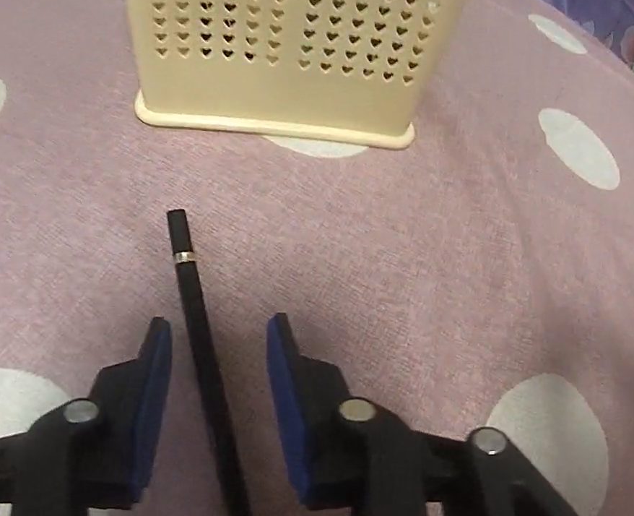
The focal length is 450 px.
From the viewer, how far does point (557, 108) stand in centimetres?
26.9

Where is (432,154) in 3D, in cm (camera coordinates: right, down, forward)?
(5.9, -4.9, 20.9)

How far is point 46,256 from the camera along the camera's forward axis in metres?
0.140

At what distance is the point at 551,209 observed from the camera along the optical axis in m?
0.208

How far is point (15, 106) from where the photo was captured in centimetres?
17.5

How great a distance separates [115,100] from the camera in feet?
0.622

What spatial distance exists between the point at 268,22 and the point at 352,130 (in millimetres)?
67

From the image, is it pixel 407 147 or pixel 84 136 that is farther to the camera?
pixel 407 147

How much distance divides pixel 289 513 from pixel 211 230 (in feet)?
0.337

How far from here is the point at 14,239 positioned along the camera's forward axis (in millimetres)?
139

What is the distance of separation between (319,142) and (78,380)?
0.142 meters

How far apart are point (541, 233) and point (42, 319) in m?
0.215

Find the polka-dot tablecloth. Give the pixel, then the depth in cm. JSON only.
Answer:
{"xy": [471, 272], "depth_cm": 17.5}

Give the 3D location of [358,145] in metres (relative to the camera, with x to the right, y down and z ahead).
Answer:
(0.020, -0.052, 0.202)

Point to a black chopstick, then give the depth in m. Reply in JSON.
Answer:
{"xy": [201, 345], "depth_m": 0.133}

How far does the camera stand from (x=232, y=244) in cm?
16.0

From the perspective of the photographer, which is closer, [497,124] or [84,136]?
[84,136]

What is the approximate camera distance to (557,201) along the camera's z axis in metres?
0.212

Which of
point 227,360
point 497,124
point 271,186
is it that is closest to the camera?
point 227,360
